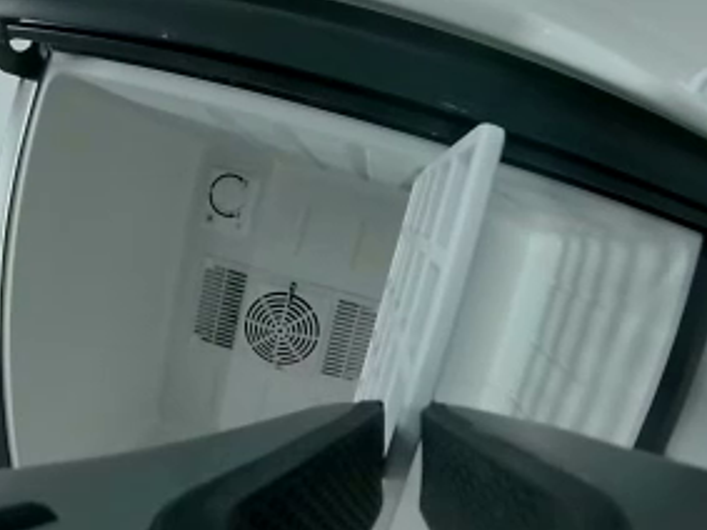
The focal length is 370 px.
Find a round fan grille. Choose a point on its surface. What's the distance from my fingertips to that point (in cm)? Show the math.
Where the fingertips would meet: at (375, 401), depth ≈ 10.7 cm
Round fan grille: at (281, 323), depth ≈ 39.6 cm
Ahead = object depth - fingertip depth = 39.6 - 10.7 = 28.9 cm
Right of the fingertips ≈ -12.2 cm
Down from the fingertips ≈ 5.6 cm
Distance = sqrt(ahead^2 + right^2 + down^2) = sqrt(28.9^2 + (-12.2)^2 + 5.6^2) = 31.9 cm
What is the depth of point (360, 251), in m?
0.400
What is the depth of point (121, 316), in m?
0.296
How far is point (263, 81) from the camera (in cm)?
14.2
